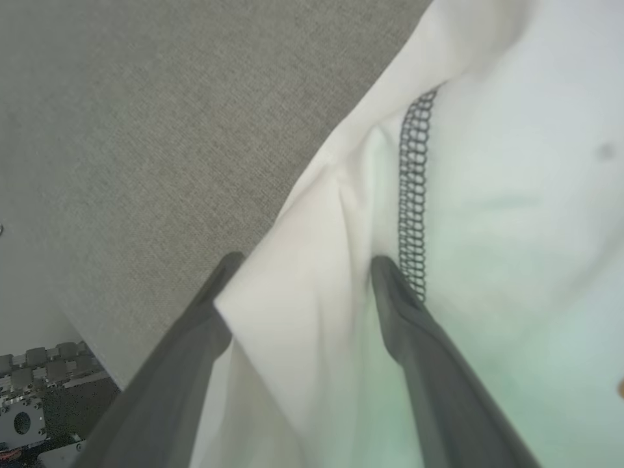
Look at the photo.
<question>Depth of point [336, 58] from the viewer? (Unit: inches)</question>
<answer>5.5 in</answer>
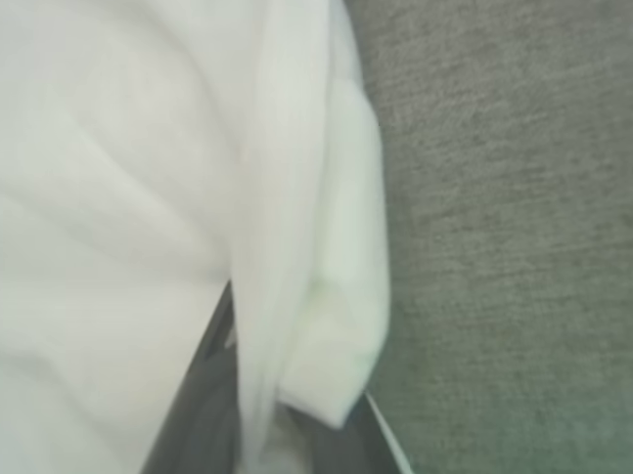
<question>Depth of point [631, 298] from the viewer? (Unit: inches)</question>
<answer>3.3 in</answer>
